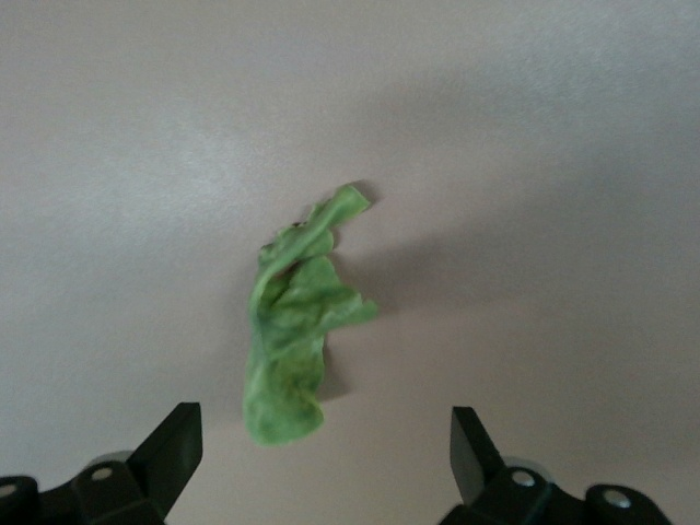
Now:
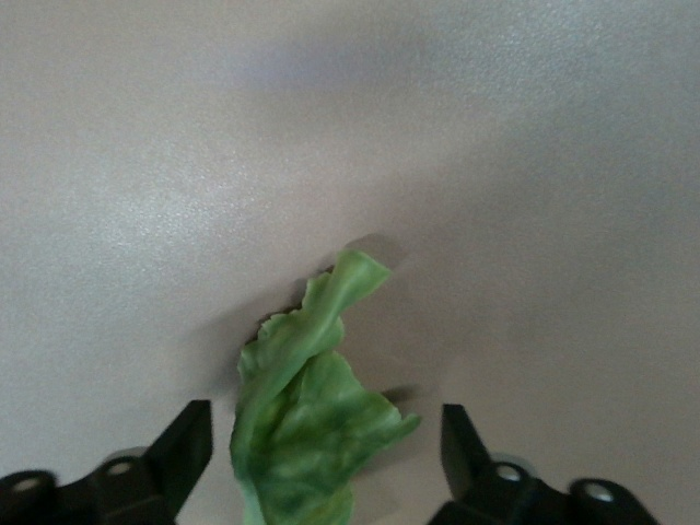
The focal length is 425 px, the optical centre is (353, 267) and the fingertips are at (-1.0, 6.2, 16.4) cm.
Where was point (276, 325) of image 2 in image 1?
[286, 232]
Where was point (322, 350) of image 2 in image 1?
[315, 253]
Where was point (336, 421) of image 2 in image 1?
[319, 298]
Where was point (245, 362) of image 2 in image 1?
[261, 256]
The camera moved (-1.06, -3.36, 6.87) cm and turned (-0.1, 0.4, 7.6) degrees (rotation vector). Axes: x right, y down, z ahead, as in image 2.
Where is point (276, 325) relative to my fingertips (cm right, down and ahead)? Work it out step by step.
Same point in image 1: (286, 232)
Lens distortion: small
With the camera's turn undone = (286, 232) rotated by (0.1, -0.4, -7.6) degrees = (279, 241)
Parallax in y = 241 - 325 = -84 px
Pixels from centre = 241 - 267 = -26 px
Depth = (focal length · move down - pixels from centre · move ahead) / parallax = (425 · (-3.36) - (-26) · 6.87) / (-84) = (-1428 - (-178.62)) / (-84) = -1249.38 / (-84) = 14.9 cm
Right of the camera = (x - centre x) · depth / focal length = (276 - 353) · 14.9 / 425 = -2.7 cm
Down from the camera = (y - centre y) · depth / focal length = (325 - 267) · 14.9 / 425 = 2.0 cm
Offset = (right, down, depth) - fingertips = (-2.7, 2.0, 14.9) - (-1.0, 6.2, 16.4) = (-1.7, -4.2, -1.5) cm
Would the fingertips close on that exact spot? no
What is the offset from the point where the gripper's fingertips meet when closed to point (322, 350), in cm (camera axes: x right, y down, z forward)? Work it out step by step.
Same point in image 1: (315, 253)
Lens distortion: small
With the camera's turn undone = (315, 253) rotated by (0.1, -0.4, -7.6) degrees = (310, 258)
Parallax in y = 258 - 350 = -92 px
Pixels from centre = 258 - 267 = -9 px
Depth = (focal length · move down - pixels from centre · move ahead) / parallax = (425 · (-3.36) - (-9) · 6.87) / (-92) = (-1428 - (-61.83)) / (-92) = -1366.17 / (-92) = 14.8 cm
Right of the camera = (x - centre x) · depth / focal length = (322 - 353) · 14.8 / 425 = -1.1 cm
Down from the camera = (y - centre y) · depth / focal length = (350 - 267) · 14.8 / 425 = 2.9 cm
Offset = (right, down, depth) - fingertips = (-1.1, 2.9, 14.8) - (-1.0, 6.2, 16.4) = (-0.1, -3.3, -1.6) cm
Would the fingertips close on that exact spot? no
